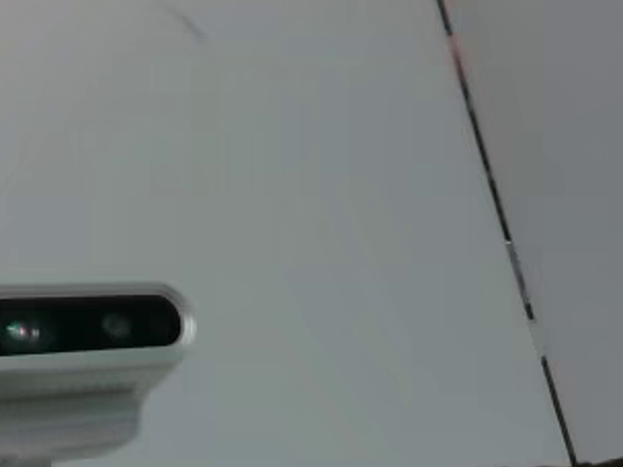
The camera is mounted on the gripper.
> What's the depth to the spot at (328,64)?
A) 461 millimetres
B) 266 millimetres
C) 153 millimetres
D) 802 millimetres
D) 802 millimetres
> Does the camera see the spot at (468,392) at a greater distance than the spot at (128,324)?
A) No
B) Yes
B) Yes
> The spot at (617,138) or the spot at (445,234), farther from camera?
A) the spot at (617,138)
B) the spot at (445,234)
B) the spot at (445,234)
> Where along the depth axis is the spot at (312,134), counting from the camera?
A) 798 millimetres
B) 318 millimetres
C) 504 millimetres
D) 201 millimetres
A) 798 millimetres
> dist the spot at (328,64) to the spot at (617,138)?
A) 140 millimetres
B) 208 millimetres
B) 208 millimetres
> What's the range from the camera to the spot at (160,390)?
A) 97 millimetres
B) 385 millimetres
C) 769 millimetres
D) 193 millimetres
C) 769 millimetres
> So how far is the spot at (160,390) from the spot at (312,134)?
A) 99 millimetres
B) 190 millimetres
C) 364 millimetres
B) 190 millimetres
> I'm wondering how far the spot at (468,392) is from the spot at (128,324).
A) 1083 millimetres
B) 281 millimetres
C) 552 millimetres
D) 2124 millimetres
C) 552 millimetres
